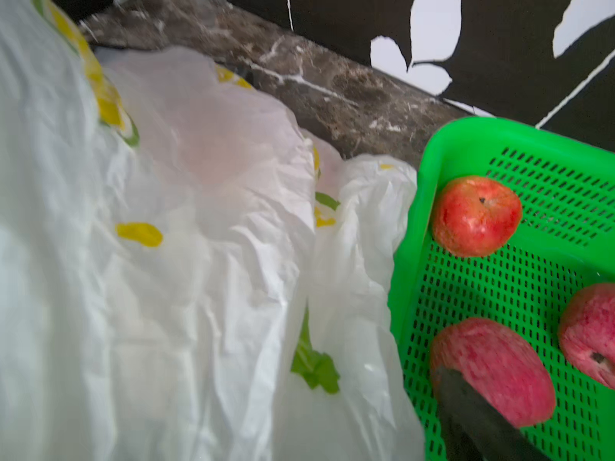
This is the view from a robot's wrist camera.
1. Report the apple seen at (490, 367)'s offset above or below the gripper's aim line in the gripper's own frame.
down by 2.2 inches
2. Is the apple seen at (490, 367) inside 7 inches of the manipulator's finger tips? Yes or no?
yes
